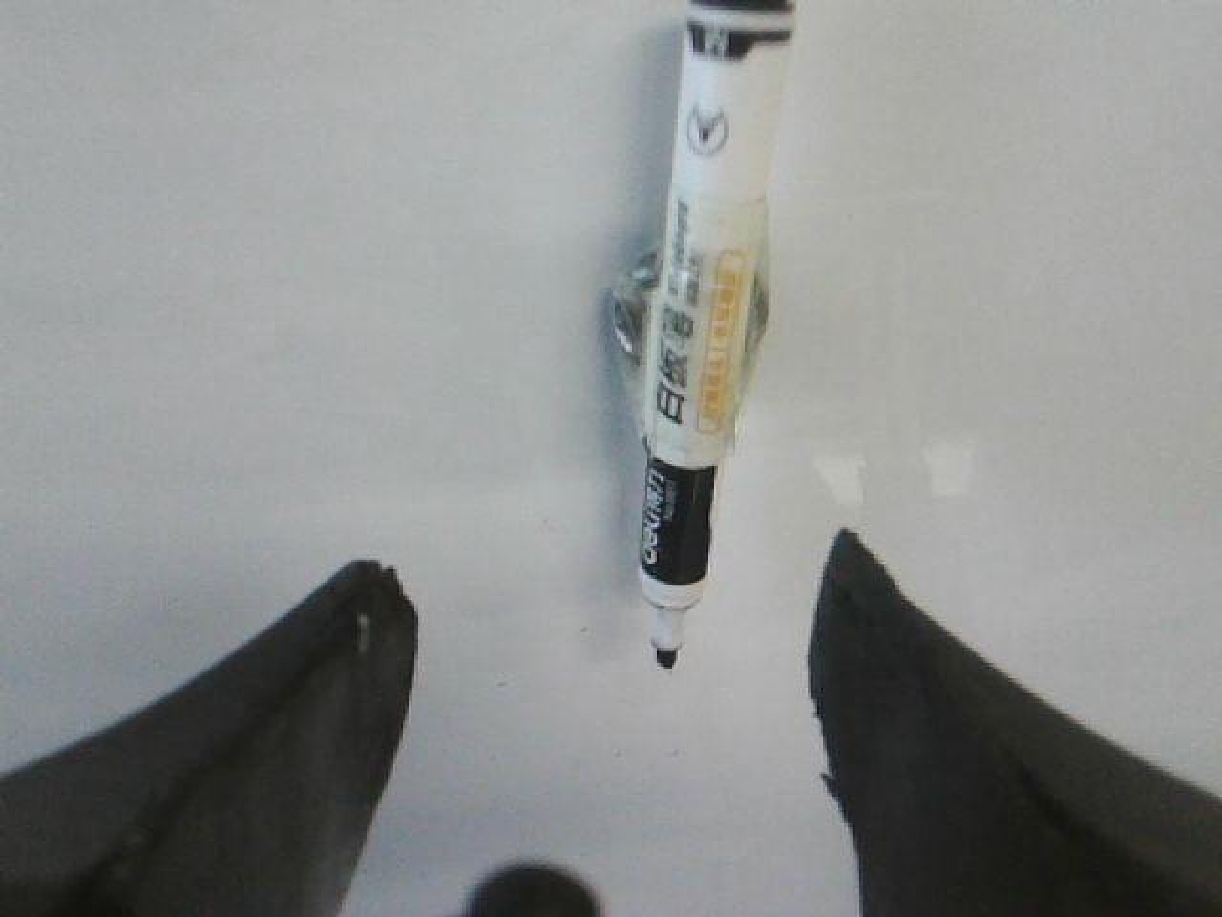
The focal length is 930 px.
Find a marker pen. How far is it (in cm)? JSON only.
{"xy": [736, 39], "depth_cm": 13.9}
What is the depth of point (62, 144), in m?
0.156
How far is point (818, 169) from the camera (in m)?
0.170
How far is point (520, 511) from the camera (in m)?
0.209
